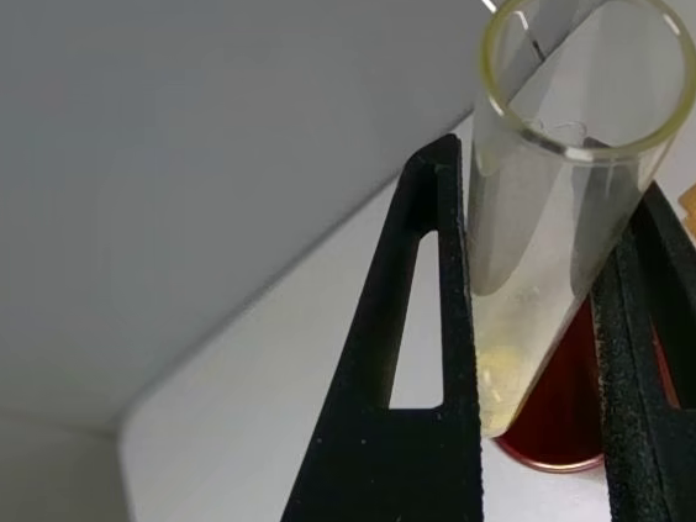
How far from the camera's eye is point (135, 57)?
400mm

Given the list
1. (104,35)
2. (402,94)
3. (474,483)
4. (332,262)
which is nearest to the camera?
(474,483)

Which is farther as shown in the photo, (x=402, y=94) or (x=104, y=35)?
(x=402, y=94)

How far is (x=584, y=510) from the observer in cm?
37.1

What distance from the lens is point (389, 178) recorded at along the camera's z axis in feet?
1.702

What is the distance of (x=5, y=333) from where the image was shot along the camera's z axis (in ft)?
1.690

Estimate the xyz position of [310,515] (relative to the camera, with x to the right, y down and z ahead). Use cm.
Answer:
(-0.3, 2.3, 7.5)

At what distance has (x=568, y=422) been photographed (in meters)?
0.349

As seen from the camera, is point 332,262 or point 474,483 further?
point 332,262

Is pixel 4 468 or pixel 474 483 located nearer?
pixel 474 483

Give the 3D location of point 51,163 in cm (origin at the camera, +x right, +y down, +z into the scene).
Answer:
(-15.1, -5.2, 43.2)

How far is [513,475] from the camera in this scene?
399 millimetres

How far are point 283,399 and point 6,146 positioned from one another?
8.48 inches

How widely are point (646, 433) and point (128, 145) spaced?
0.396 metres

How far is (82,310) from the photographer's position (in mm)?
521

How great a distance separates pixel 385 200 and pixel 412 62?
0.099 m

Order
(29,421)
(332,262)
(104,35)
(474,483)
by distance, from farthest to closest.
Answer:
(29,421), (332,262), (104,35), (474,483)

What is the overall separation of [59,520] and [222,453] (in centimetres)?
20.2

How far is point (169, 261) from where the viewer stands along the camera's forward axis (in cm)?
51.3

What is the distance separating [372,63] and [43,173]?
0.183 meters

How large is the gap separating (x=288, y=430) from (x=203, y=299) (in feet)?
0.357

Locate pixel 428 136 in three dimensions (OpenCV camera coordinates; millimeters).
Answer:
(52, -79, 500)

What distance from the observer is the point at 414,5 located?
16.68 inches
